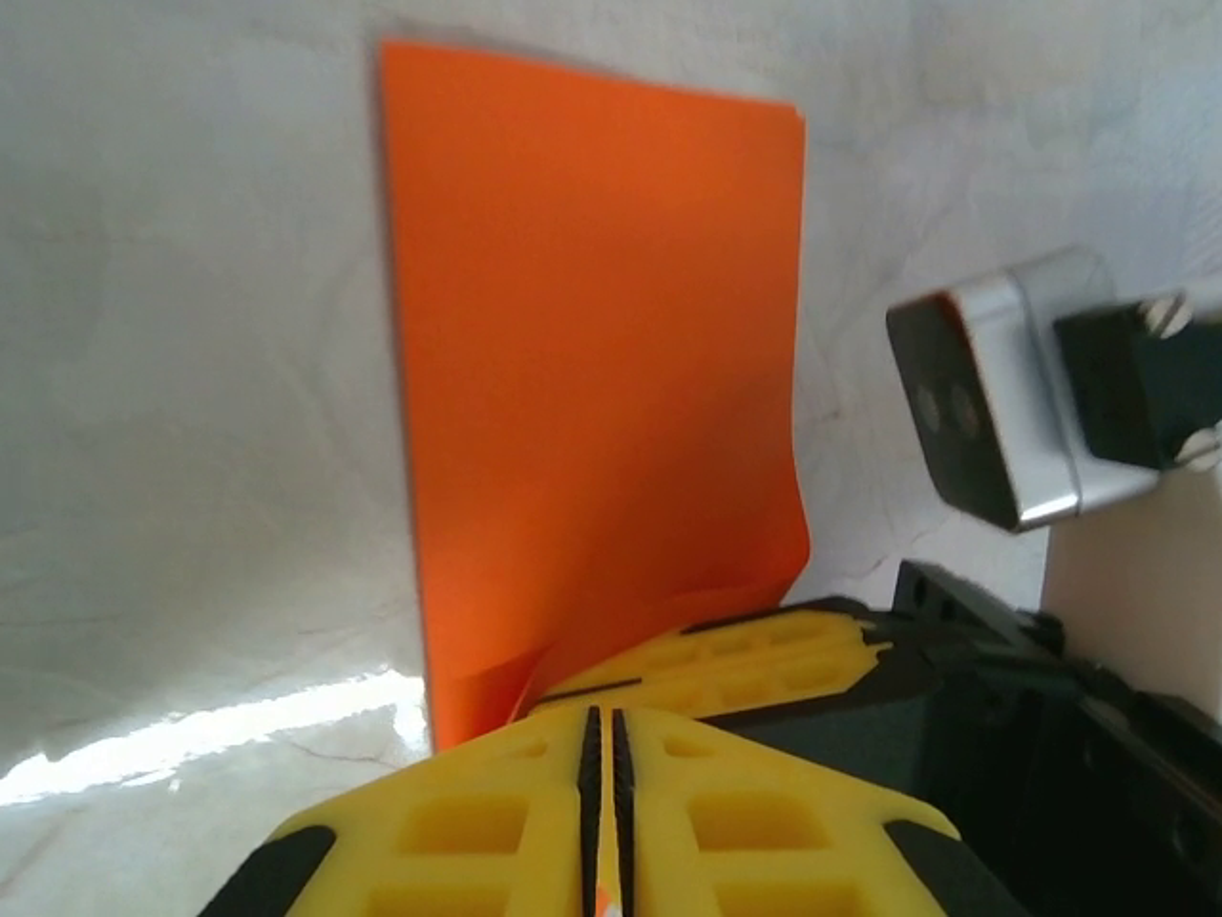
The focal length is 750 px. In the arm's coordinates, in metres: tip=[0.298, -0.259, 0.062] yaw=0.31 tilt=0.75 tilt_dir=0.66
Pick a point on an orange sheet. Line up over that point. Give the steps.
Orange sheet: at (596, 228)
Going straight down, the gripper lands at: (433, 633)
Error right in the picture ≈ 0.034 m
Error up in the picture ≈ 0.066 m
Picture right, in the arm's axes = (cos(yaw), sin(yaw)) = (cos(0.31), sin(0.31)) = (0.952, 0.305)
Picture up, in the arm's axes = (-sin(yaw), cos(yaw)) = (-0.305, 0.952)
Move = error right · picture right + error up · picture up = 0.034 · (0.952, 0.305) + 0.066 · (-0.305, 0.952) = (0.012, 0.073) m
Goal = tip + move = (0.298, -0.259) + (0.012, 0.073) = (0.310, -0.186) m
Length of the move = √(0.012² + 0.073²) = 0.074 m
Lined up already (within 0.02 m)? 0.074 ≥ 0.02, so no
